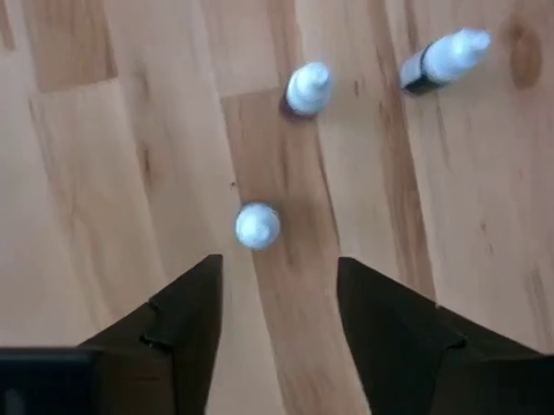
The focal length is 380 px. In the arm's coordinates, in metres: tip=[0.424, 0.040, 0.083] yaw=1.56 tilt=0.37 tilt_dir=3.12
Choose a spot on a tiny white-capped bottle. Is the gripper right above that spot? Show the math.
Tiny white-capped bottle: at (449, 58)
Where the gripper would land: (274, 252)
Error right in the image ≈ 0.067 m
Error up in the image ≈ 0.080 m
Image right, in the arm's axes = (cos(yaw), sin(yaw)) = (cos(1.56), sin(1.56)) = (0.011, 1.000)
Image up, in the arm's axes = (-sin(yaw), cos(yaw)) = (-1.000, 0.011)
Move = error right × image right + error up × image up = 0.067 × (0.011, 1.000) + 0.080 × (-1.000, 0.011) = (-0.079, 0.068) m
Goal = tip + move = (0.424, 0.040) + (-0.079, 0.068) = (0.345, 0.108) m
Distance to move = √((-0.079)² + 0.068²) = 0.104 m
Lined up (within 0.02 m)? 0.104 ≥ 0.02, so no
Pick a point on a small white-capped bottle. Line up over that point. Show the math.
Small white-capped bottle: at (256, 223)
Where the gripper would land: (274, 252)
Error right in the image ≈ -0.008 m
Error up in the image ≈ 0.016 m
Image right, in the arm's axes = (cos(yaw), sin(yaw)) = (cos(1.56), sin(1.56)) = (0.011, 1.000)
Image up, in the arm's axes = (-sin(yaw), cos(yaw)) = (-1.000, 0.011)
Move = error right × image right + error up × image up = -0.008 × (0.011, 1.000) + 0.016 × (-1.000, 0.011) = (-0.016, -0.008) m
Goal = tip + move = (0.424, 0.040) + (-0.016, -0.008) = (0.408, 0.032) m
Distance to move = √((-0.016)² + (-0.008)²) = 0.018 m
Lined up already (within 0.02 m)? 0.018 < 0.02, so yes
